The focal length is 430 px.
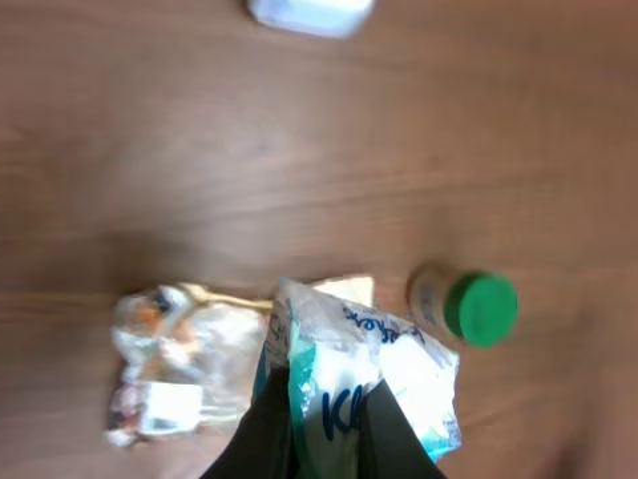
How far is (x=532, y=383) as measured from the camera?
0.532m

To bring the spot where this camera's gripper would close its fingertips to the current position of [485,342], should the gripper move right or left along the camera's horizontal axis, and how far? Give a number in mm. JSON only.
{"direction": "right", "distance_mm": 152}

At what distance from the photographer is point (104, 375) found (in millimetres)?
355

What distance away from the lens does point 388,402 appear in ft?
0.239

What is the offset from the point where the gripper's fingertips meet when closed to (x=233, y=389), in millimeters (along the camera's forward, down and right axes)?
(254, 87, -69)

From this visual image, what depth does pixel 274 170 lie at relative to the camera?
39.5cm

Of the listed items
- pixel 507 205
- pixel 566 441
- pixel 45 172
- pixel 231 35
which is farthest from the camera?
pixel 566 441

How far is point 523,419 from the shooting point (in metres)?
0.531

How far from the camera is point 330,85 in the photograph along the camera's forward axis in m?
0.408

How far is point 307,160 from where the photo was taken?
40.5 centimetres

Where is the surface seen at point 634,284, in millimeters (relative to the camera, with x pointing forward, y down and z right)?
(589, 62, 439)

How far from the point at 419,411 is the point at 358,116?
1.193 feet

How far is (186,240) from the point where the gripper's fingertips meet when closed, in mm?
301

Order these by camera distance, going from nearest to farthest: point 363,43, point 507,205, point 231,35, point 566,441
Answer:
point 231,35 → point 363,43 → point 507,205 → point 566,441

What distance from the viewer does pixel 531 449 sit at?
539 mm

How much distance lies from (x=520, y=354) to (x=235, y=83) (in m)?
0.445

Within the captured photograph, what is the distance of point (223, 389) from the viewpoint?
346 millimetres

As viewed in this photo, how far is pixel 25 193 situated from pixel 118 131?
0.083 metres

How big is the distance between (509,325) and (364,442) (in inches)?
15.00

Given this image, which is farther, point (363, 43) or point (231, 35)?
point (363, 43)

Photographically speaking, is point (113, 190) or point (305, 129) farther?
point (305, 129)

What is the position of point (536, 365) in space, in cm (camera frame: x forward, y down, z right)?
(53.2, 15.7, 27.1)

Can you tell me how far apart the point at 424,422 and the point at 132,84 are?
0.349m

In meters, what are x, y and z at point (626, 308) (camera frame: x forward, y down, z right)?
(0.586, 0.094, 0.425)

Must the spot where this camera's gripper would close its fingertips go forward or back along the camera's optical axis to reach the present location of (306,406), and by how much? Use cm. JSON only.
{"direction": "back", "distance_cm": 2.1}

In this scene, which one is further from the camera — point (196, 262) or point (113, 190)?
point (196, 262)

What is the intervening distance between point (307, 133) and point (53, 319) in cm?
26.4
